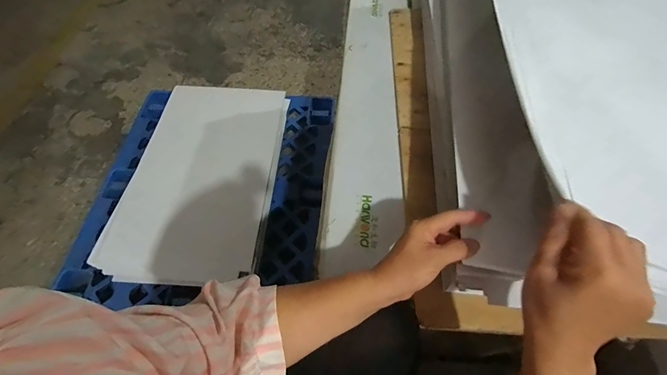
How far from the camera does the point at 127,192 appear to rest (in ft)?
3.975

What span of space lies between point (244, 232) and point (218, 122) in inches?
20.49

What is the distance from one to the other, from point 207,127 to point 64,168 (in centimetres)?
74.4

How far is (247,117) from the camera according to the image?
1424mm

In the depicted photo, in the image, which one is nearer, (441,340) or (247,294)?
(247,294)

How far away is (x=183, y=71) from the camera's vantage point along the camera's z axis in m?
1.992

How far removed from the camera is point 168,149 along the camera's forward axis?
1325mm

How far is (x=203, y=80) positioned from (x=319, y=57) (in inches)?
28.38

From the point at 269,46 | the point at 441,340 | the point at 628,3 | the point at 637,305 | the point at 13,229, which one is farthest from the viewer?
the point at 269,46

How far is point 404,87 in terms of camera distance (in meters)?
0.706

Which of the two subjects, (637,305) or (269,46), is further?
(269,46)

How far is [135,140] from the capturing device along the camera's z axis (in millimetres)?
1470

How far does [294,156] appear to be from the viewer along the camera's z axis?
57.23 inches

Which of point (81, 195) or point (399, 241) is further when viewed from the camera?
point (81, 195)

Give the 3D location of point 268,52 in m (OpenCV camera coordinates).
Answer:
(-0.399, -0.832, 2.009)

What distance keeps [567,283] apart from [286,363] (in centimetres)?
29.3

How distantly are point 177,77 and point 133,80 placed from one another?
227 millimetres

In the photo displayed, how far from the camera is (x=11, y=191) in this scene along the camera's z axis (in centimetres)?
147.1

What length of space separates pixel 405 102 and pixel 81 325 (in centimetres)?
63.1

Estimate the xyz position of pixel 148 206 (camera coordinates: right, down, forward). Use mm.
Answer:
(-693, 70, 1216)

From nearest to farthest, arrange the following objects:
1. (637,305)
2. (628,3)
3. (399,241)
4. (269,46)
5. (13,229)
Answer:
(637,305), (399,241), (628,3), (13,229), (269,46)

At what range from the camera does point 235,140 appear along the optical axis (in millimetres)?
1372

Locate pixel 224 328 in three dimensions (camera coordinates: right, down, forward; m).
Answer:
(-0.117, 0.151, 0.349)
